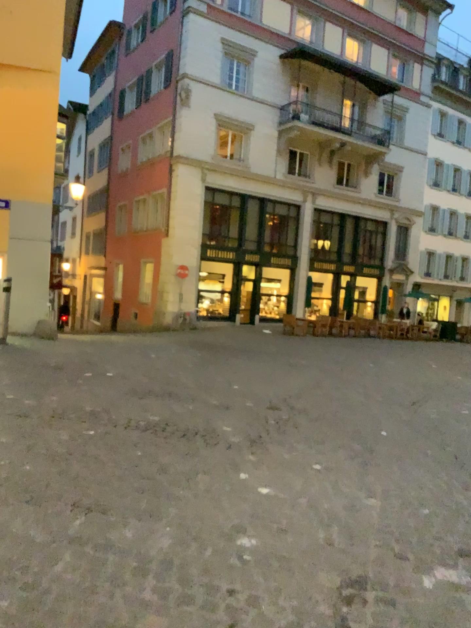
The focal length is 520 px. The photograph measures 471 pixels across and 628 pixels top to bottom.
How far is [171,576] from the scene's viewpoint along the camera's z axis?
7.65 ft

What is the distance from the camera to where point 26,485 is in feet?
10.3

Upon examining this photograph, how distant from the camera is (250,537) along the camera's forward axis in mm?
2742

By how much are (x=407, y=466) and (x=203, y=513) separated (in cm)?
182

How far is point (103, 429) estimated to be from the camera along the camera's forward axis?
439 cm

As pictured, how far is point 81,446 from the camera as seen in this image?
12.8 ft

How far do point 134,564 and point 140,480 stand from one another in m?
0.97

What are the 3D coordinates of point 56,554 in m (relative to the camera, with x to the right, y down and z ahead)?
(-0.82, 1.14, 2.42)

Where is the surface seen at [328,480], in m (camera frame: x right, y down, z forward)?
(0.65, 1.21, 3.64)

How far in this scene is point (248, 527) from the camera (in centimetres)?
285

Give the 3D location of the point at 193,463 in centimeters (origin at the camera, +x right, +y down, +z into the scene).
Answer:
(-29, 112, 376)

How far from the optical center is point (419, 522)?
3.04 metres

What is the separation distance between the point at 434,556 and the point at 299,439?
196cm

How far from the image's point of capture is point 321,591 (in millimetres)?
2305

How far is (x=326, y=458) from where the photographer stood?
4.10 meters
